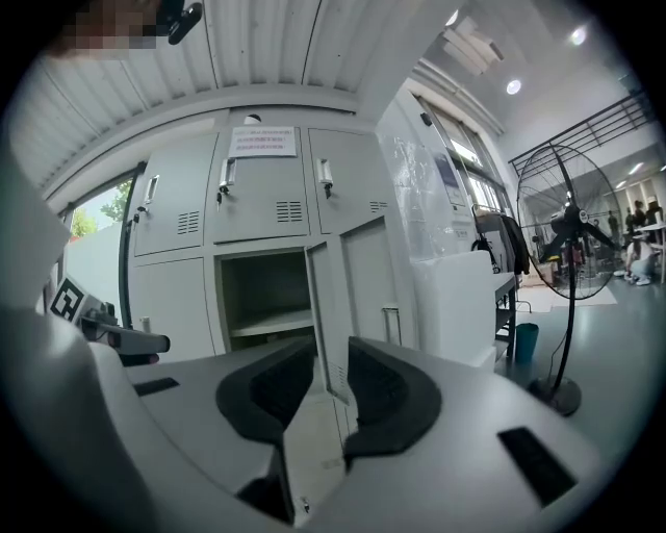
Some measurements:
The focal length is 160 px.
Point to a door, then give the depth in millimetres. (365,282), 278 mm
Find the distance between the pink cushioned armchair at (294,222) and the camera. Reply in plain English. I'd need a view that shows the pink cushioned armchair, and this one doesn't.
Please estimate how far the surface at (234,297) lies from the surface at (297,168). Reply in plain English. Just about 488 mm.
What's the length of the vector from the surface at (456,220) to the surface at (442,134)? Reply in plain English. It's about 2186 mm.
